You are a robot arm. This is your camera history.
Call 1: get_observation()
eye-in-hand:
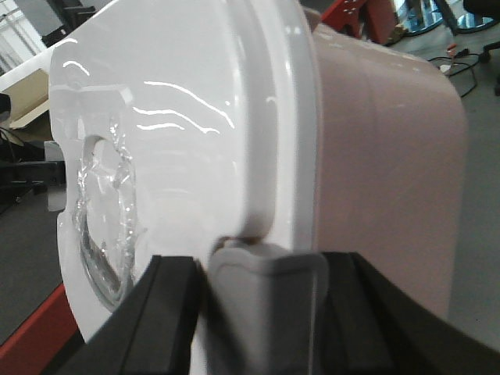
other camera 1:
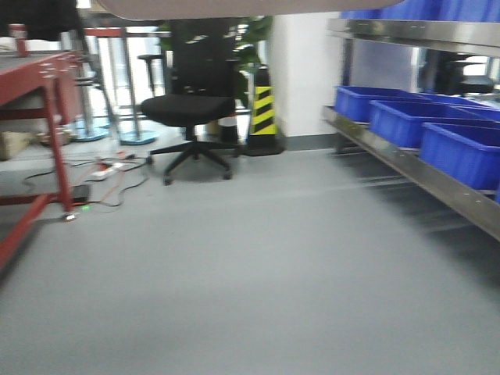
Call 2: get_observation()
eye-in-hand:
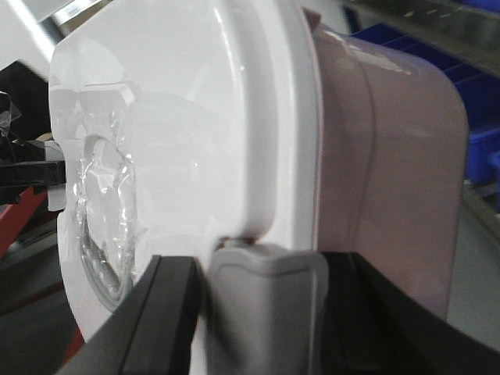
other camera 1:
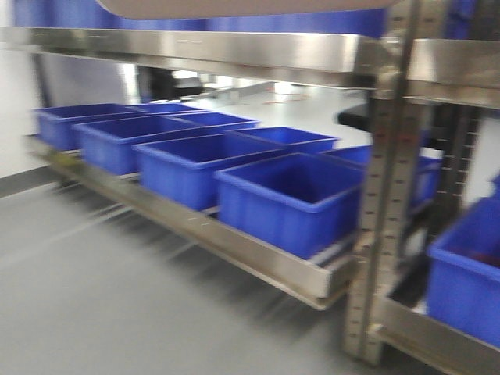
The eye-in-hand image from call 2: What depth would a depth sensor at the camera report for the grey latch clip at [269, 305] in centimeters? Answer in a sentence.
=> The camera is 8.4 cm from the grey latch clip at [269, 305].
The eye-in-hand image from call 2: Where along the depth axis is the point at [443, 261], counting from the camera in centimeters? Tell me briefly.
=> Close to 15.1 cm.
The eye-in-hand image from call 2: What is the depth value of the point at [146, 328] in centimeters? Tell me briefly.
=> Close to 7.6 cm.
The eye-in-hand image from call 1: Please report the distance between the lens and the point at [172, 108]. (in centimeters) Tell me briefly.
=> Roughly 11.8 cm from the viewpoint.
